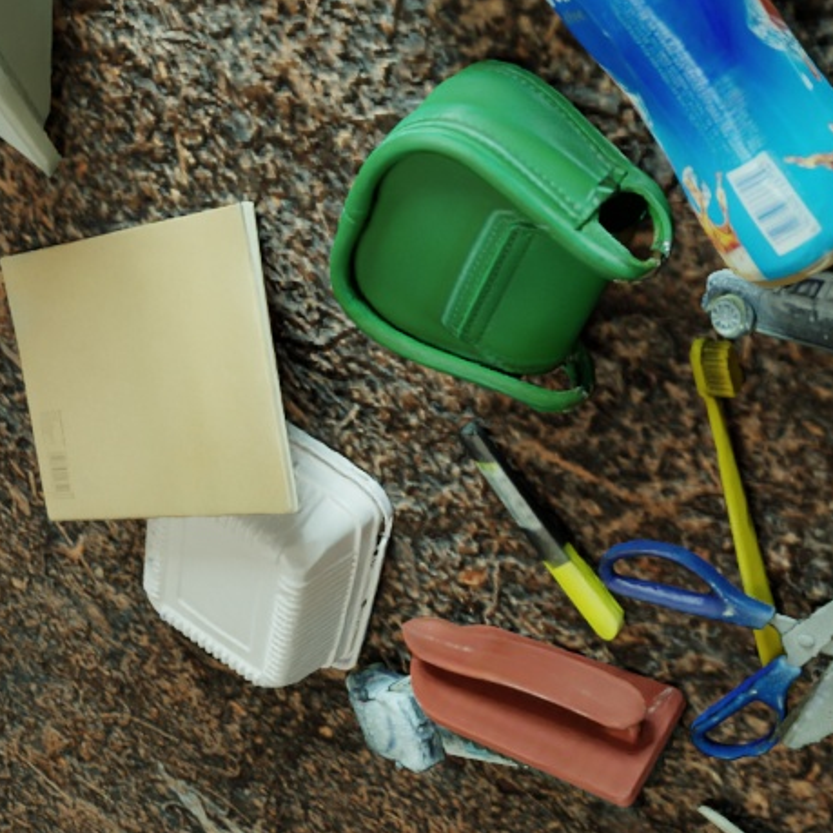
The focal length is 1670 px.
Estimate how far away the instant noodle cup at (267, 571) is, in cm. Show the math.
Edge pixels: (288, 423), (287, 685)
Actual size parallel to the image plane ≈ 14.2 cm
Apparent size = √((288 − 287)² + (685 − 423)²) = 262 px
Distance = focal length × actual size ÷ apparent size = 1670 × 14.2 ÷ 262 = 90.5 cm
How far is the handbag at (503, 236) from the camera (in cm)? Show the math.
Edge pixels: (562, 94), (409, 360)
Actual size parallel to the image plane ≈ 12.1 cm
Apparent size = √((562 − 409)² + (360 − 94)²) = 307 px
Distance = focal length × actual size ÷ apparent size = 1670 × 12.1 ÷ 307 = 65.8 cm
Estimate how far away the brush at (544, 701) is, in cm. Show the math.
Edge pixels: (402, 635), (669, 738)
Actual size parallel to the image plane ≈ 14.2 cm
Apparent size = √((669 − 402)² + (738 − 635)²) = 286 px
Distance = focal length × actual size ÷ apparent size = 1670 × 14.2 ÷ 286 = 82.9 cm
